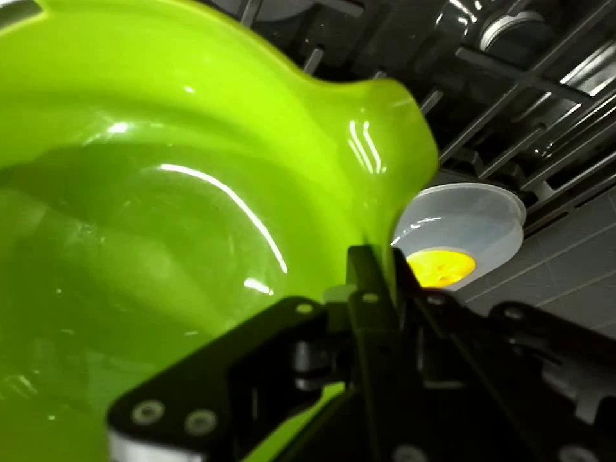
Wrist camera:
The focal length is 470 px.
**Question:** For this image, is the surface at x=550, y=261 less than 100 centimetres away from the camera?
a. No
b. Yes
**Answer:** b

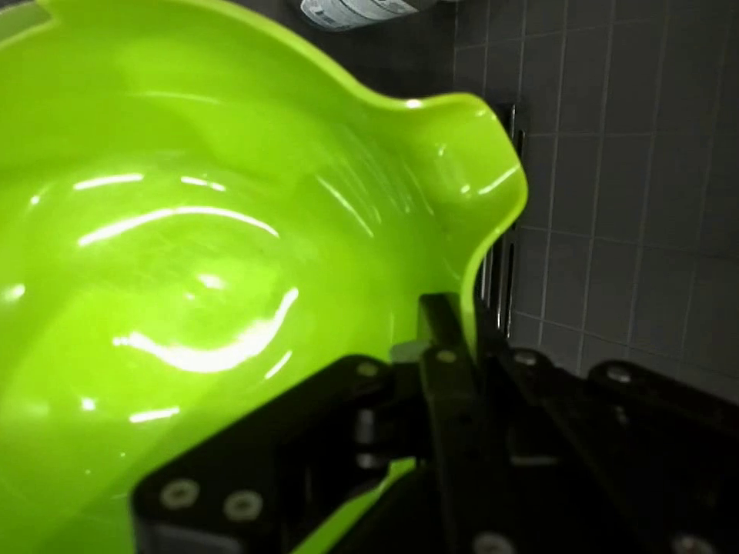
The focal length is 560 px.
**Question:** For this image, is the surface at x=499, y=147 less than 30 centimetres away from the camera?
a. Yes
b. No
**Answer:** a

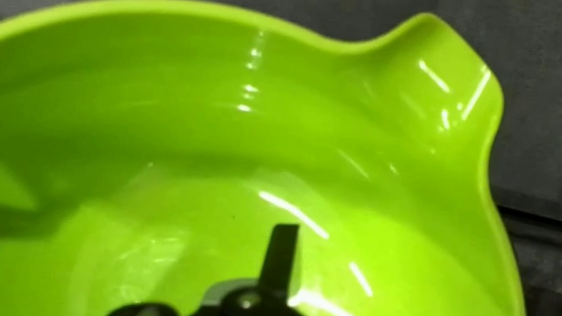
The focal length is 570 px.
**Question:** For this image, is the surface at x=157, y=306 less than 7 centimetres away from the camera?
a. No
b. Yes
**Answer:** a

